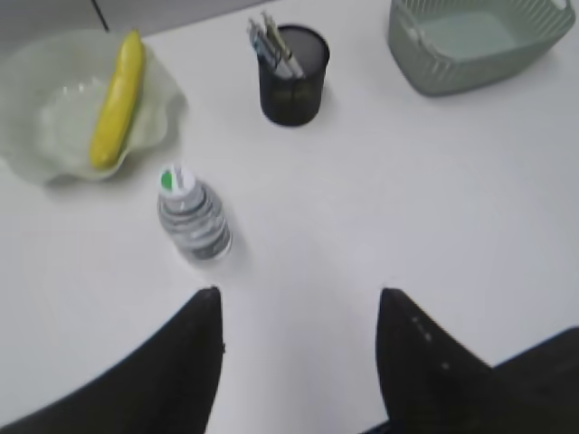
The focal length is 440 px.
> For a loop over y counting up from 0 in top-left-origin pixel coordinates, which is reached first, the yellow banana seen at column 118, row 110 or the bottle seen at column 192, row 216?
the yellow banana
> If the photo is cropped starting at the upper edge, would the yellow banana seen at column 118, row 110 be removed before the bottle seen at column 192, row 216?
yes
